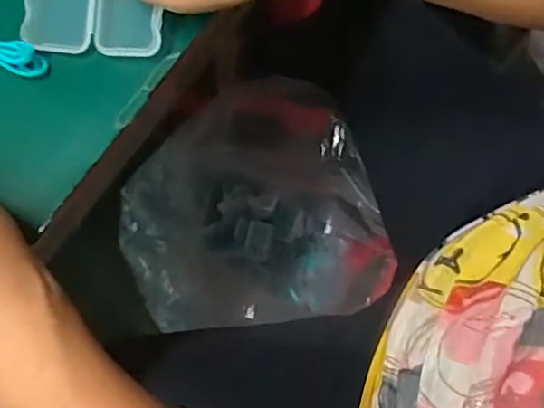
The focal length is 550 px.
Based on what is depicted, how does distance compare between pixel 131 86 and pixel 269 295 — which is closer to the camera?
pixel 131 86

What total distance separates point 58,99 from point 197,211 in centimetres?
51.6

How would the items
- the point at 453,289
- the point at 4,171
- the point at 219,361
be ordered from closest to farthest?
the point at 4,171 < the point at 453,289 < the point at 219,361

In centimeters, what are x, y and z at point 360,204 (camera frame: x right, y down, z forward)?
(9.8, 0.3, 61.5)

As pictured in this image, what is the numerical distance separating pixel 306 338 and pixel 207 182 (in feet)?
1.324

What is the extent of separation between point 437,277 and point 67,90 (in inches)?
9.92

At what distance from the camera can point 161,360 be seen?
476 mm

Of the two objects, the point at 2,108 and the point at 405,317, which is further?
the point at 405,317

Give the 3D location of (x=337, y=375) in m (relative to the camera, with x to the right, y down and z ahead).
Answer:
(0.055, 0.146, 0.455)

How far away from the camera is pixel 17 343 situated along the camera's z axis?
0.219 metres

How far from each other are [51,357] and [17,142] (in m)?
0.137

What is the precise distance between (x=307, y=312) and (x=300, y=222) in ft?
0.434

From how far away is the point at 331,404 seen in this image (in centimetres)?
44.0

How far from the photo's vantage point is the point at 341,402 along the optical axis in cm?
43.9

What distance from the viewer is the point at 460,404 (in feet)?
0.951

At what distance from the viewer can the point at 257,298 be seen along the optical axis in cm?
78.5

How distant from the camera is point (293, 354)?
1.549ft

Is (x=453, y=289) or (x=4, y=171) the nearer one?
(x=4, y=171)

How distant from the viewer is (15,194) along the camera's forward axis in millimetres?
294

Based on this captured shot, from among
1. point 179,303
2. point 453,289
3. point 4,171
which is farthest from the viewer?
point 179,303

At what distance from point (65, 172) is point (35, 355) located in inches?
4.51

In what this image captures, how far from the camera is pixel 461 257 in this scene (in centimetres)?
35.6

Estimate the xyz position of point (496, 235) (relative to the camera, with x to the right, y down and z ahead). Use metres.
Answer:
(0.143, 0.021, 0.352)
